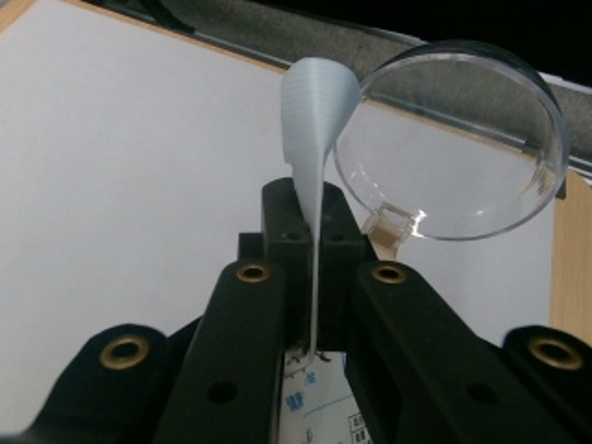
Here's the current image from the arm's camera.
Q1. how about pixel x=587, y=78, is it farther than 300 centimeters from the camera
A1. No.

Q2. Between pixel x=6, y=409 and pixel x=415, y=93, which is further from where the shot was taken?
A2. Out of pixel x=415, y=93 and pixel x=6, y=409, the one further from the camera is pixel x=6, y=409.

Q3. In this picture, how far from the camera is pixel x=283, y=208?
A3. Pixel x=283, y=208 sits 10.1 centimeters from the camera.

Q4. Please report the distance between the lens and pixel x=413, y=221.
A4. Looking through the camera, pixel x=413, y=221 is about 17.9 centimeters away.

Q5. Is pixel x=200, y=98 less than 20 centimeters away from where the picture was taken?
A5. No.

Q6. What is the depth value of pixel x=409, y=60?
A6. From the lens, pixel x=409, y=60 is about 13.1 centimeters away.

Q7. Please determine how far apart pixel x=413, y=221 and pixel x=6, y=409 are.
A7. The segment joining pixel x=413, y=221 and pixel x=6, y=409 has a length of 24.3 centimeters.

